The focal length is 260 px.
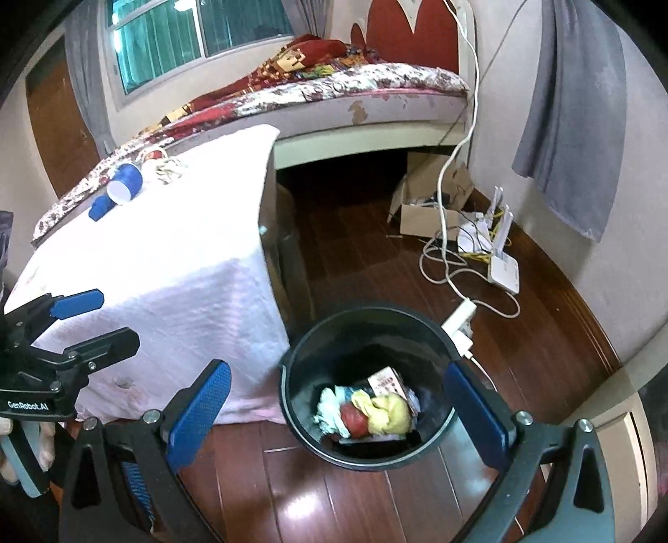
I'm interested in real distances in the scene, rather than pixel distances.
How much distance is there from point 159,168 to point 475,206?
1.058 m

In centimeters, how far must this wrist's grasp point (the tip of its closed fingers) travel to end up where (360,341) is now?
31.4

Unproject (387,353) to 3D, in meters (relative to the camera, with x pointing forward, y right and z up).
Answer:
(0.456, 0.094, -0.122)

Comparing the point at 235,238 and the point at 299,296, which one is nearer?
the point at 235,238

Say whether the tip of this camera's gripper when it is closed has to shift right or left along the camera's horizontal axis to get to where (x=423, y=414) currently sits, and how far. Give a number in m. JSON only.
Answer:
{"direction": "right", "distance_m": 0.167}

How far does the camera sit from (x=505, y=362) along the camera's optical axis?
1.697ft

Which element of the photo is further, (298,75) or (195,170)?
(298,75)

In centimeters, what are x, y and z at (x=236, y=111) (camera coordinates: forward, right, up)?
(56.5, -28.8, 50.4)

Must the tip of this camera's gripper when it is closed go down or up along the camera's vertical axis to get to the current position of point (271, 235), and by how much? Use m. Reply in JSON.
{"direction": "up", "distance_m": 0.083}

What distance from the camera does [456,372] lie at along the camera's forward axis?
0.095m

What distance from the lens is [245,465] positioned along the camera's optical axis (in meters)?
0.435

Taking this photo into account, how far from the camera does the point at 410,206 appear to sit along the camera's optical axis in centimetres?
78.0

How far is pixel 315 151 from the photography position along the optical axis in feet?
2.412

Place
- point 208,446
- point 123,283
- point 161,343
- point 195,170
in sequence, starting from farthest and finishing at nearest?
point 208,446 → point 195,170 → point 161,343 → point 123,283

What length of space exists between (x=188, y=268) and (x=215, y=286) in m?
0.032

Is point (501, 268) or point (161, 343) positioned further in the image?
point (501, 268)

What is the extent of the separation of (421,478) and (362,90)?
1.021 meters

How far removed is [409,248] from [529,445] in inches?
31.98

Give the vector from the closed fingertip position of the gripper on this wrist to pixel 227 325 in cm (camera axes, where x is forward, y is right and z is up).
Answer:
(13.7, -12.3, -0.5)

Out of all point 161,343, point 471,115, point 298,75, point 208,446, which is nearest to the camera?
point 161,343

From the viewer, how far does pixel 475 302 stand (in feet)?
2.108

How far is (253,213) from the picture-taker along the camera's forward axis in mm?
214

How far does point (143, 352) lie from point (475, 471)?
632mm

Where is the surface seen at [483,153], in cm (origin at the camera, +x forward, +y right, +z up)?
(77.4, 56.8, 51.8)

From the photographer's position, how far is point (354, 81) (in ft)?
1.976

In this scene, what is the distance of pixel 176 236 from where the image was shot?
222mm

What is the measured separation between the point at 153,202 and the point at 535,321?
3.064 ft
